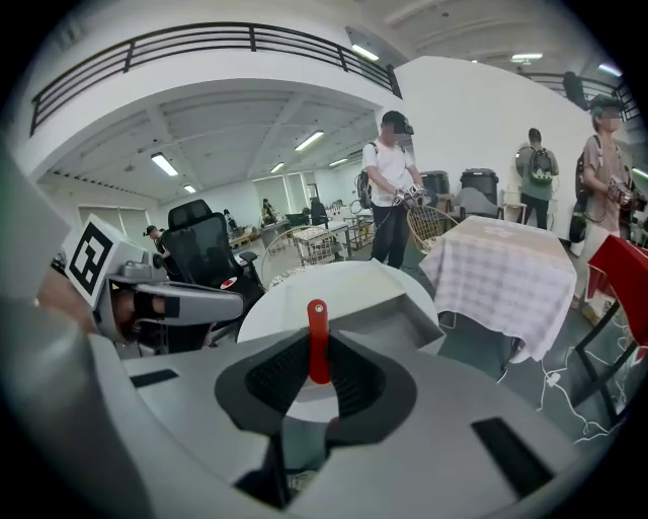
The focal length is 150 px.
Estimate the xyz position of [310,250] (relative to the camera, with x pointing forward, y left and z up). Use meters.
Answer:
(1.961, 0.146, 0.060)

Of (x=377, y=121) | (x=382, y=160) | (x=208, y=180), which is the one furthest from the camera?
(x=208, y=180)

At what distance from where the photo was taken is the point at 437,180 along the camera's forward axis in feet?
6.582

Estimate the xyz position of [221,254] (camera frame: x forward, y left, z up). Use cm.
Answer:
(110.0, 80.6, 0.5)

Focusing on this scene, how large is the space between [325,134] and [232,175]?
327.7 centimetres

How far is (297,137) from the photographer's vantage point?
3.264 m

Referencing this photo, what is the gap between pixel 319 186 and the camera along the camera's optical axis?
4954mm

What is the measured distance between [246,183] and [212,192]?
49.06 inches

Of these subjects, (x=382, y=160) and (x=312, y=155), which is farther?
(x=312, y=155)

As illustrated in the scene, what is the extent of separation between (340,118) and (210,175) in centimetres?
415.9

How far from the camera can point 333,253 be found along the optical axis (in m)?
2.287

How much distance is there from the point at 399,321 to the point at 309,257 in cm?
180.4

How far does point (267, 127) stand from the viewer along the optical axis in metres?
2.434

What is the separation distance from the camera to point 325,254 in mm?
2171

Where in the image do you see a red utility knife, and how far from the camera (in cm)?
(318,345), 9.9 cm

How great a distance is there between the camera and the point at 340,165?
16.351 ft

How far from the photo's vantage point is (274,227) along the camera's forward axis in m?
3.882

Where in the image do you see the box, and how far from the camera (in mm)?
[390, 310], 272 mm

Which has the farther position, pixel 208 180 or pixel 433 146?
pixel 208 180
